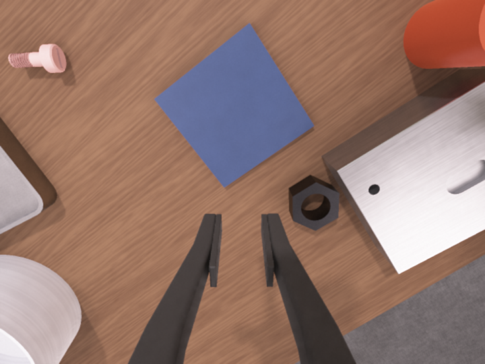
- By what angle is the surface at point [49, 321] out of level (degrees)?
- 89°.
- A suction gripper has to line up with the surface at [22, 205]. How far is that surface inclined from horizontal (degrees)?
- 0°.
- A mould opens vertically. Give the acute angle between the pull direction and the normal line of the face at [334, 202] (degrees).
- 0°.
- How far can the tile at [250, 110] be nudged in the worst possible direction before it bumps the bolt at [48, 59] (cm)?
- 6.8 cm.
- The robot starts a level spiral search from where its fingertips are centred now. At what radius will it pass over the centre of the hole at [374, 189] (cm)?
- 9.9 cm.
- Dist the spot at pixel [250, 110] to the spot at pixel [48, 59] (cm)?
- 14.7 cm.
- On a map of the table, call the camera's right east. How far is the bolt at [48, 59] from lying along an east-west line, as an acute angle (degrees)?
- 3°.
